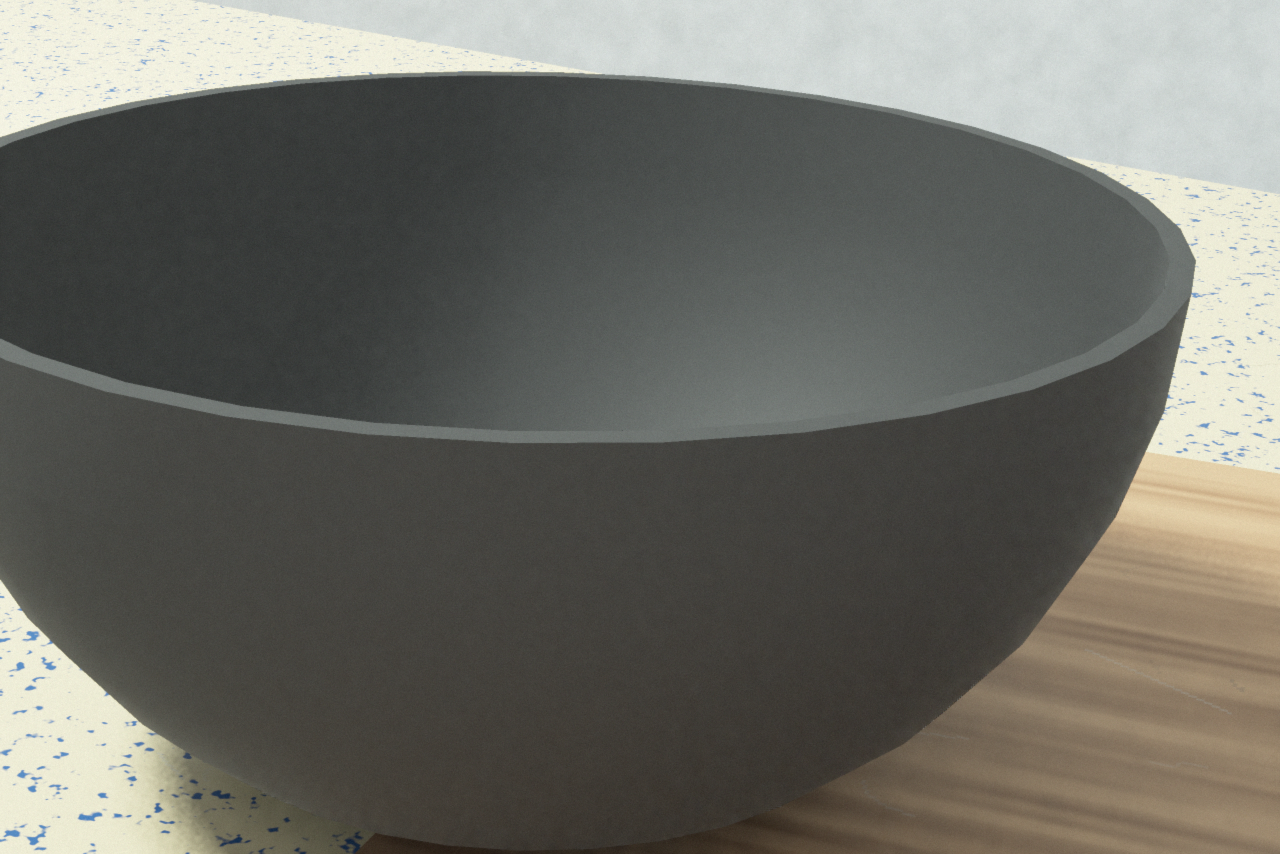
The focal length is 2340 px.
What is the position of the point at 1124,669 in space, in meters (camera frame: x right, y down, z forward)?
(0.068, 0.034, 0.327)

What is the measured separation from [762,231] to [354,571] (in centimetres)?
14.7

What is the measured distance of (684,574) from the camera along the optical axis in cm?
22.0

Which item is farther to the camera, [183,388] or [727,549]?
[183,388]

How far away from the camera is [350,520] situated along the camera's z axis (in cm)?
21.7

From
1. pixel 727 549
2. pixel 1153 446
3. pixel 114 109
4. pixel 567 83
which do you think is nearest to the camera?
pixel 727 549

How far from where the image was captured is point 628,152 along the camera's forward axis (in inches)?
14.05

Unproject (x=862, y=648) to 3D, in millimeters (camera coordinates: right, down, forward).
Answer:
(22, 22, 235)

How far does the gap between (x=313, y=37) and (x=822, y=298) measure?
1.311 ft

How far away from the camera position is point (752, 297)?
353mm

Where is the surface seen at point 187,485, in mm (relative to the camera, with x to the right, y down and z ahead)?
(-43, 6, 221)

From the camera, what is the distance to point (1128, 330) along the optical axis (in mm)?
248

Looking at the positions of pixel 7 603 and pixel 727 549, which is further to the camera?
pixel 7 603

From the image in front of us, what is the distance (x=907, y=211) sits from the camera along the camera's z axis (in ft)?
1.113

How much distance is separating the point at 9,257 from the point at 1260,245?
0.318m

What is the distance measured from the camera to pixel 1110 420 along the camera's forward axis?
0.802 ft

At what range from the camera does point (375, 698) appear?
0.755 ft

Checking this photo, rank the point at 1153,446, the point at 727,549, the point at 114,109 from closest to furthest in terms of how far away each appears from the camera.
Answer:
1. the point at 727,549
2. the point at 114,109
3. the point at 1153,446

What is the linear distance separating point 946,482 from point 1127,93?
3622 mm

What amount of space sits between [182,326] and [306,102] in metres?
0.039

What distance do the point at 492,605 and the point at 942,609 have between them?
0.159ft

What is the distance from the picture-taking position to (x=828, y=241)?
34.7 centimetres
